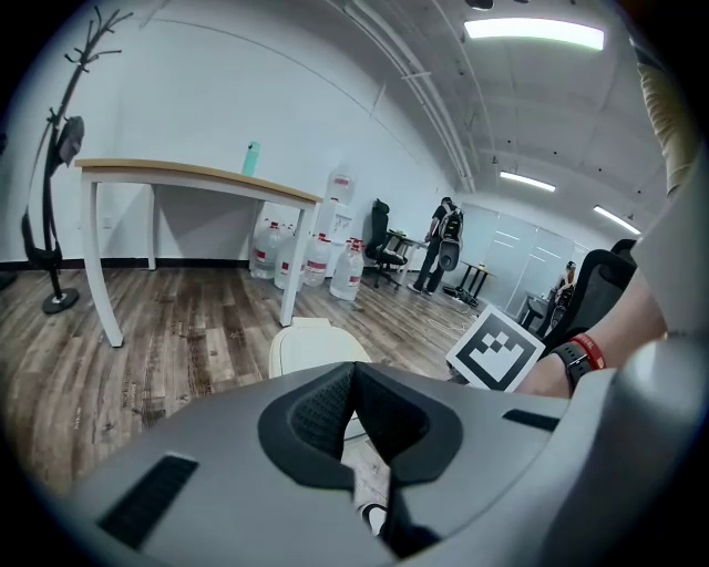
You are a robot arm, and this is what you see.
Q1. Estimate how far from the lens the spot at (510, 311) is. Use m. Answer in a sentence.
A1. I'd estimate 4.38 metres.

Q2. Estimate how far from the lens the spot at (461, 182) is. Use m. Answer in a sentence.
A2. I'd estimate 5.30 metres.

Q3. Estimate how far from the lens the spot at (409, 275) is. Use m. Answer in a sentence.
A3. I'd estimate 4.52 metres.

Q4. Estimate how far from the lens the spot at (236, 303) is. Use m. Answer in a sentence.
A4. I'd estimate 1.08 metres.

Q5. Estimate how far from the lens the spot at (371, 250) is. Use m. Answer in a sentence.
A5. I'd estimate 2.84 metres.

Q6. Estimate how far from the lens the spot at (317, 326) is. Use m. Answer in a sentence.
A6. I'd estimate 0.46 metres.

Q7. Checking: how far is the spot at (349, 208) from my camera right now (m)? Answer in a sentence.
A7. I'd say 2.02 metres.

